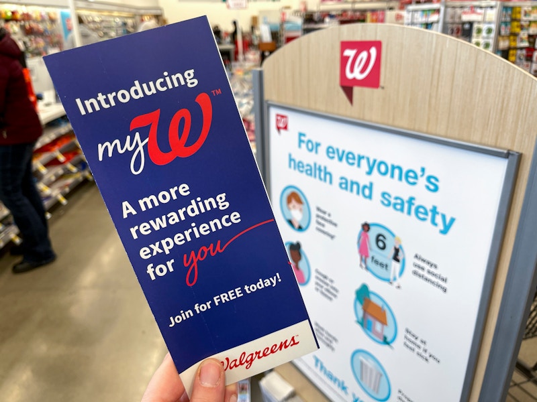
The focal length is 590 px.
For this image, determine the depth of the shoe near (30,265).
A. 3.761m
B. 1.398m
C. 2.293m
A.
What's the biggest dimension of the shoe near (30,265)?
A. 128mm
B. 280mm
B.
